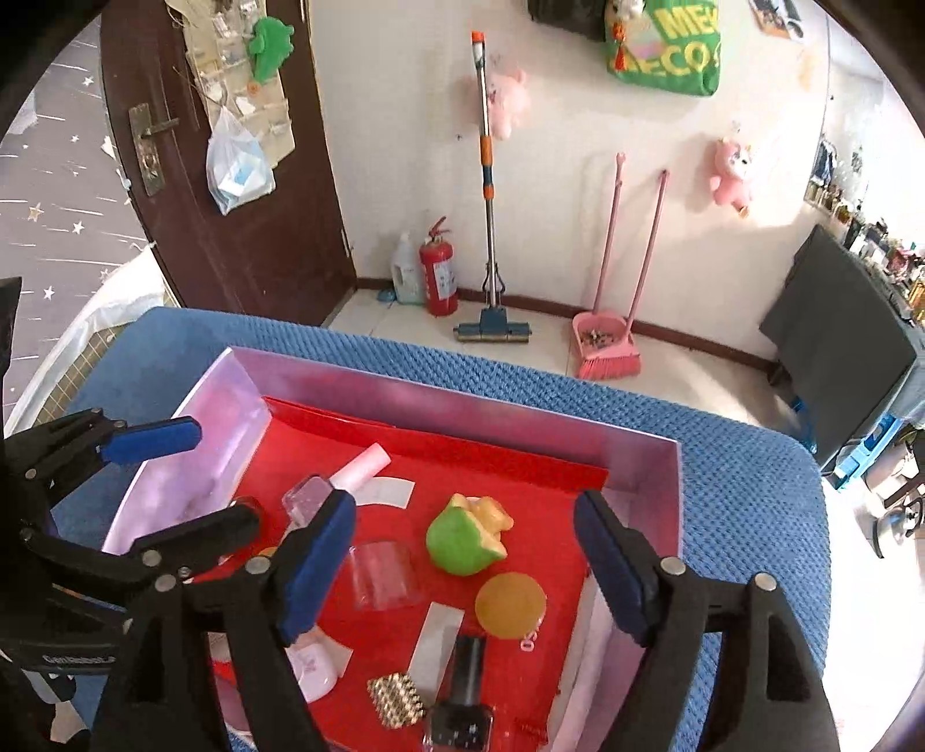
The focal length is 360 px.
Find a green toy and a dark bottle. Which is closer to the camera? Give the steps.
Green toy: at (466, 541), depth ≈ 18.3 cm
Dark bottle: at (463, 703), depth ≈ 13.3 cm
Depths: 13.3 < 18.3
Answer: dark bottle
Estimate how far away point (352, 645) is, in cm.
16.9
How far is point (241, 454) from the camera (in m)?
0.250
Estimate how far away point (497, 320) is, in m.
1.263
